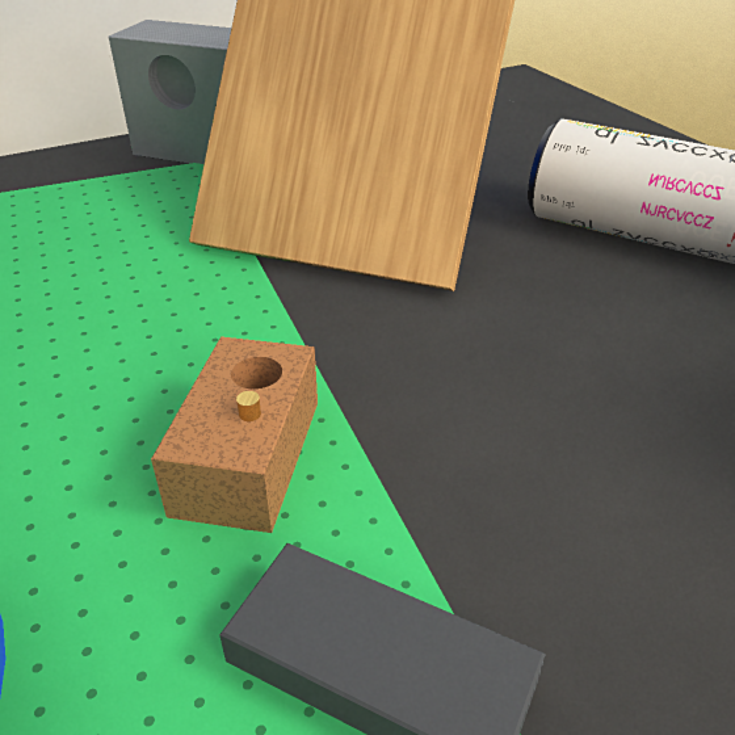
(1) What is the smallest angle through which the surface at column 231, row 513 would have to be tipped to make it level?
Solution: 90 deg
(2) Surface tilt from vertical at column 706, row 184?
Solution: 41 deg
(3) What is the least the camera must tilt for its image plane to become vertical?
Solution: 39 deg
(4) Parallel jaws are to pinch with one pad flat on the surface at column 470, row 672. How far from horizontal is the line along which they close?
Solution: 90 deg
